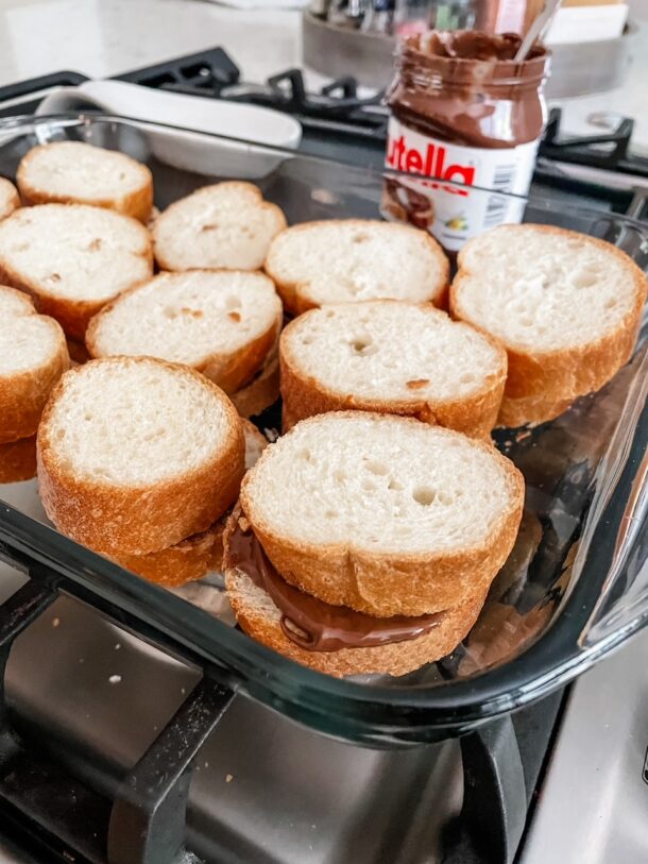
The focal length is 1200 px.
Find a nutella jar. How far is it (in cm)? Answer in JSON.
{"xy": [462, 132], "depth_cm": 56.4}
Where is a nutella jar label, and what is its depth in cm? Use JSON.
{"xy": [447, 197], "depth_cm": 58.0}
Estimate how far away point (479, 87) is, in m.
0.554
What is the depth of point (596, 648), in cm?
35.4
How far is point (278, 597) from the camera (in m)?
0.400
